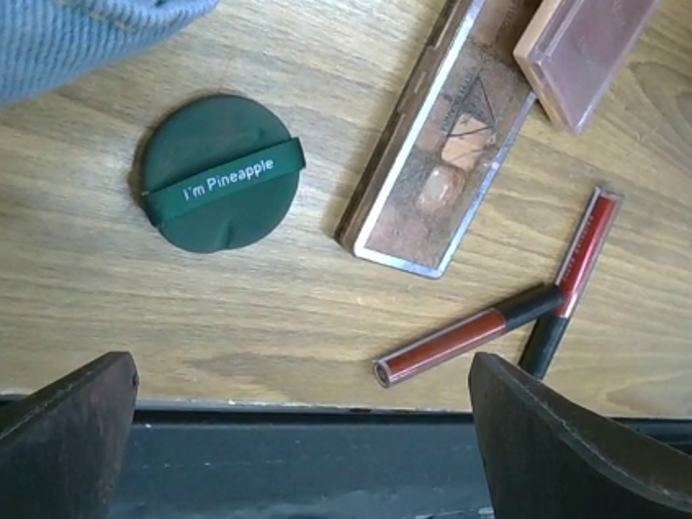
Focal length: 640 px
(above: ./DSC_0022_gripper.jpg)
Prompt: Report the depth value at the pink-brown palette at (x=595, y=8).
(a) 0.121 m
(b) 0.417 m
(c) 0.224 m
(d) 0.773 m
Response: (c) 0.224 m

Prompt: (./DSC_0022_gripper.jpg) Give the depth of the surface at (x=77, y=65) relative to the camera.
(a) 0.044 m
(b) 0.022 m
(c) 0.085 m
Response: (c) 0.085 m

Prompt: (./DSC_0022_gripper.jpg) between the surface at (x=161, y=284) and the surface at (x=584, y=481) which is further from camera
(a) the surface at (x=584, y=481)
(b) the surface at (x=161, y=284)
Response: (b) the surface at (x=161, y=284)

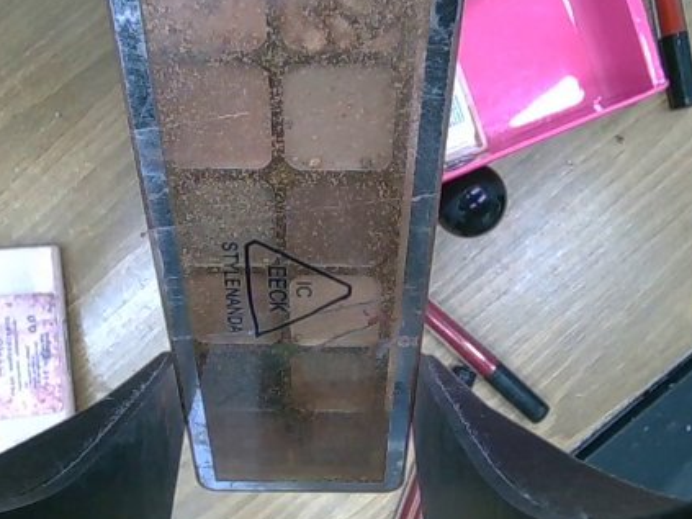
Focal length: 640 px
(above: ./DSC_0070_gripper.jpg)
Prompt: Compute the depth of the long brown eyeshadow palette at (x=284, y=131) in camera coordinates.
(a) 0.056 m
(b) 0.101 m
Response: (b) 0.101 m

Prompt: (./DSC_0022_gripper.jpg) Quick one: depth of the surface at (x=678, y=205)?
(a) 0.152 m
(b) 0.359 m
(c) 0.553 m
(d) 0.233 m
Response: (b) 0.359 m

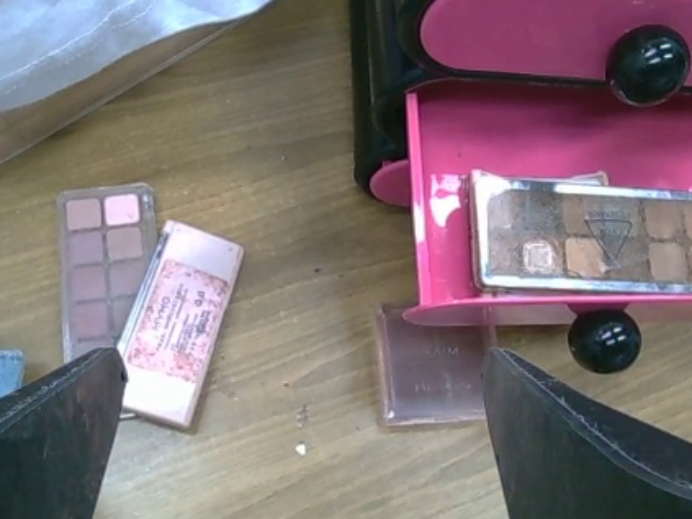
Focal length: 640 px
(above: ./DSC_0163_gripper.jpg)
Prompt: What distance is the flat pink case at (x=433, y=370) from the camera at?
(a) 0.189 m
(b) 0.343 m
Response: (b) 0.343 m

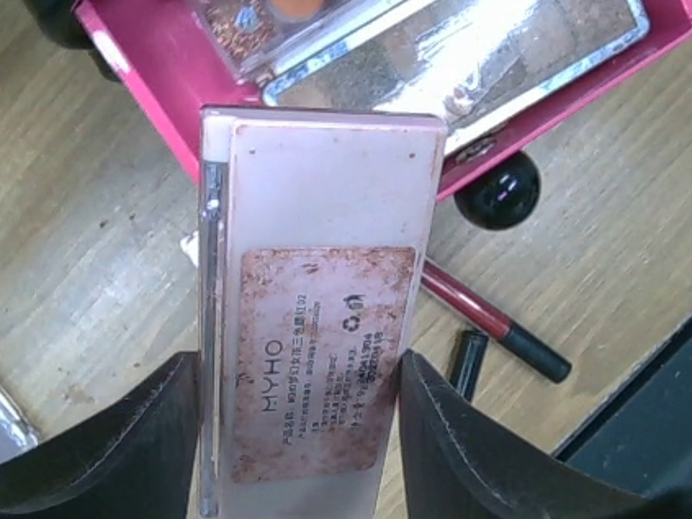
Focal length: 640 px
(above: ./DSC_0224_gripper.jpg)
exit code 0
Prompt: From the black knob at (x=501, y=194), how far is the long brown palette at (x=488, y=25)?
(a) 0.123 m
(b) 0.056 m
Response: (b) 0.056 m

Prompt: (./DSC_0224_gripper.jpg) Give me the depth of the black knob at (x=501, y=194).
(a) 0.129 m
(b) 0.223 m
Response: (b) 0.223 m

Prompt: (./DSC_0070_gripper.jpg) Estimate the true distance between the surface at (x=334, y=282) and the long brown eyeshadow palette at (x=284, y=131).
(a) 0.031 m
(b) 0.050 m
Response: (a) 0.031 m

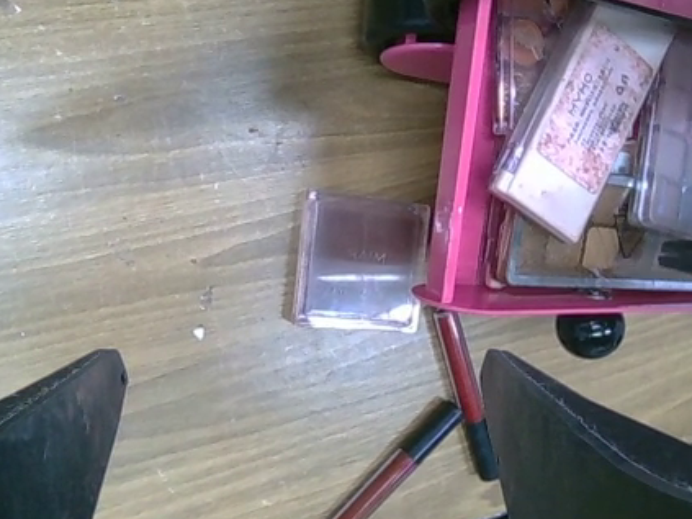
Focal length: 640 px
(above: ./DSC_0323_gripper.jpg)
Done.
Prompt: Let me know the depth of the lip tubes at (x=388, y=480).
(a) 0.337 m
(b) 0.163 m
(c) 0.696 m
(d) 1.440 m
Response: (a) 0.337 m

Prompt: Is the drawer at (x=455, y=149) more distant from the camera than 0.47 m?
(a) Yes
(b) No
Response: (b) No

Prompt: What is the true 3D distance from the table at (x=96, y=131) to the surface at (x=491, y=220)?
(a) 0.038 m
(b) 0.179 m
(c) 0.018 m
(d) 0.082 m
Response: (b) 0.179 m

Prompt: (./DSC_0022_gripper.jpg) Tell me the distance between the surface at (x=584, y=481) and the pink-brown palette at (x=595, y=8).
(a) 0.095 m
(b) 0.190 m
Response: (b) 0.190 m

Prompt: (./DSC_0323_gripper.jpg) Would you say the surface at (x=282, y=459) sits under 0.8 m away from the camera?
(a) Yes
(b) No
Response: (a) Yes

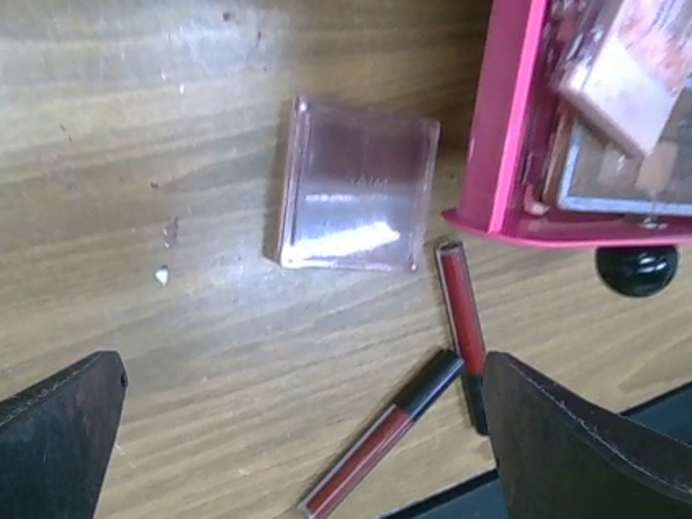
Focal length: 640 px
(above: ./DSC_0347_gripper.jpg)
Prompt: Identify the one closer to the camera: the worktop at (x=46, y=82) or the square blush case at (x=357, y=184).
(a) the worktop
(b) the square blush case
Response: (a) the worktop

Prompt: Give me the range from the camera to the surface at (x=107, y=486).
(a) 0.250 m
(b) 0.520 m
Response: (a) 0.250 m

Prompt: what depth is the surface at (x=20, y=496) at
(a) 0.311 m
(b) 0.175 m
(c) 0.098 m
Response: (c) 0.098 m

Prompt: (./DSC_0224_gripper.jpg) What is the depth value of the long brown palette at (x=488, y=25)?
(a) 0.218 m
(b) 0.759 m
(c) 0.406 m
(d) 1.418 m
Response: (a) 0.218 m

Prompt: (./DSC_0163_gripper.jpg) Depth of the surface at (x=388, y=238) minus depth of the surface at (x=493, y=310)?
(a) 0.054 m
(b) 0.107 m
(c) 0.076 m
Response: (b) 0.107 m

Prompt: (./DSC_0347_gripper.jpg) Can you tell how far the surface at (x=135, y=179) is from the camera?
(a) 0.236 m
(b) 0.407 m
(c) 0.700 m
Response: (a) 0.236 m

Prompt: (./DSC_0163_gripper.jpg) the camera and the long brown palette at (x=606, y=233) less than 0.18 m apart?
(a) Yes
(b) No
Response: (b) No

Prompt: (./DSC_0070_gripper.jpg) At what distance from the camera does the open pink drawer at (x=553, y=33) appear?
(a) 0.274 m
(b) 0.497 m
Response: (a) 0.274 m

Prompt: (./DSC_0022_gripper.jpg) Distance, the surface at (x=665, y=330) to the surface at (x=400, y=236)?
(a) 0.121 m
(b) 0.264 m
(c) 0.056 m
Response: (b) 0.264 m

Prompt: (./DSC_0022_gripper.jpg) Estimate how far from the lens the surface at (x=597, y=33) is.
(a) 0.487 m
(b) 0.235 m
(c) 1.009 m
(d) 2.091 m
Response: (b) 0.235 m

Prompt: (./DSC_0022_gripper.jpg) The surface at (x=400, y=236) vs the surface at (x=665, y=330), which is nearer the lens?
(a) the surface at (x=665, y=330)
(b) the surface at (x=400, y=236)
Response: (b) the surface at (x=400, y=236)

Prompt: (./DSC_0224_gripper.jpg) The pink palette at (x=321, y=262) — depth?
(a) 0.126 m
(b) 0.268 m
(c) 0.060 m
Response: (a) 0.126 m

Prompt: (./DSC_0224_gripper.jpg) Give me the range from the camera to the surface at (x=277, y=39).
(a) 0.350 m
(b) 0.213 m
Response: (b) 0.213 m

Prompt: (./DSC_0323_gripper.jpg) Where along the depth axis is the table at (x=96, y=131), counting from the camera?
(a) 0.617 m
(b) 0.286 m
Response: (b) 0.286 m

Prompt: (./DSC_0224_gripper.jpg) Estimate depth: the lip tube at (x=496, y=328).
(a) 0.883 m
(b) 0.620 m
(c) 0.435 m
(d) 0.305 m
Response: (d) 0.305 m

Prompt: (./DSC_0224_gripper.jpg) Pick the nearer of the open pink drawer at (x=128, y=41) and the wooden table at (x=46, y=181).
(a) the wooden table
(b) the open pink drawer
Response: (b) the open pink drawer

